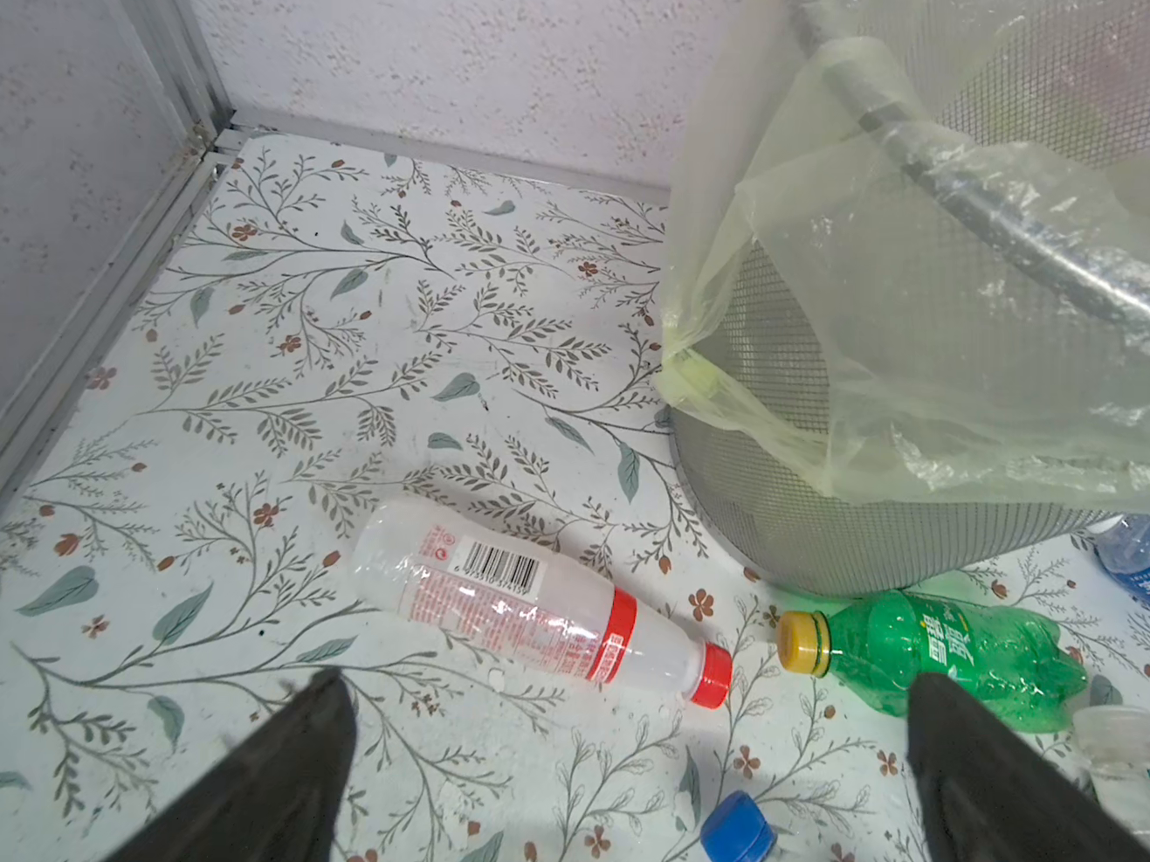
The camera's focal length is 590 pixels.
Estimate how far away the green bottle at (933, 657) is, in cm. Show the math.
Physical span ≈ 17.2 cm
Edges: (777, 634), (1085, 681)
Apparent span = √((1085 - 777)² + (681 - 634)²) = 312 px
Distance = focal length · physical span / apparent span = 590 · 17.2 / 312 = 32.5 cm
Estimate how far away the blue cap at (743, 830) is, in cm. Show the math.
Physical span ≈ 3.0 cm
Edges: (709, 857), (763, 816)
Apparent span = √((763 - 709)² + (857 - 816)²) = 68 px
Distance = focal length · physical span / apparent span = 590 · 3.0 / 68 = 26.0 cm
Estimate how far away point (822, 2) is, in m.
0.170
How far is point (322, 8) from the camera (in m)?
0.450
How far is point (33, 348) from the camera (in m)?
0.378
